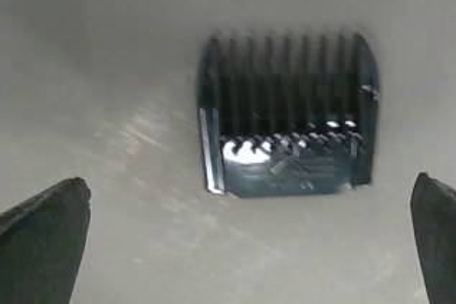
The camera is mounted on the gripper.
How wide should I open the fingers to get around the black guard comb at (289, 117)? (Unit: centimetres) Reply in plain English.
Probably around 4.9 centimeters.

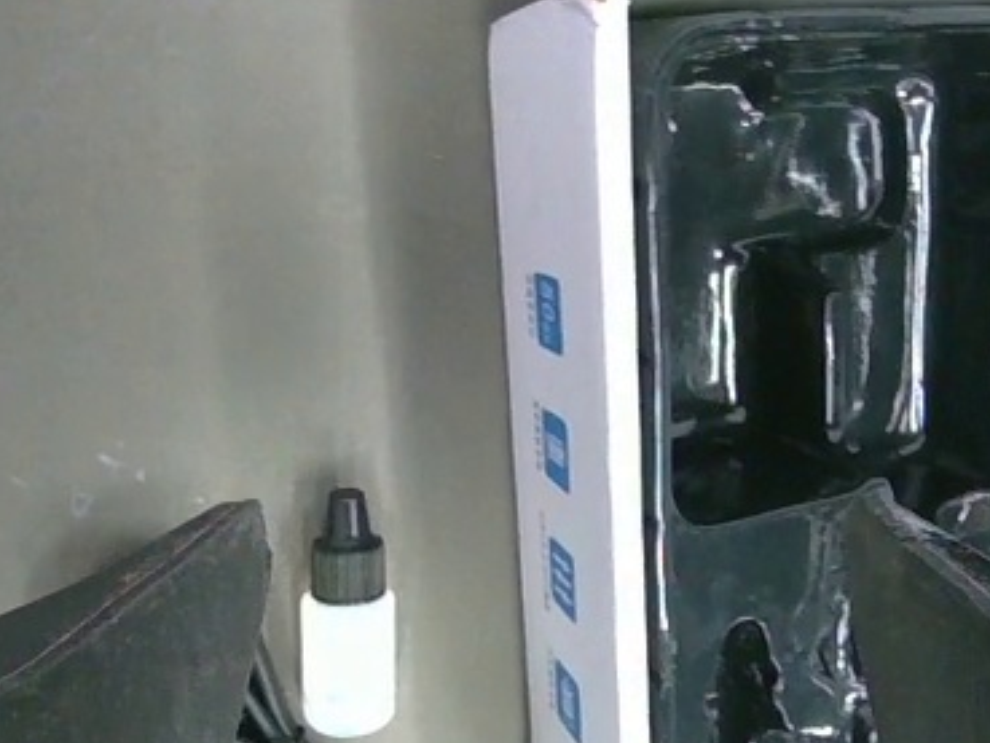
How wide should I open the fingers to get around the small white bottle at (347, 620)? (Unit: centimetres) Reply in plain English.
Probably around 2.0 centimeters.

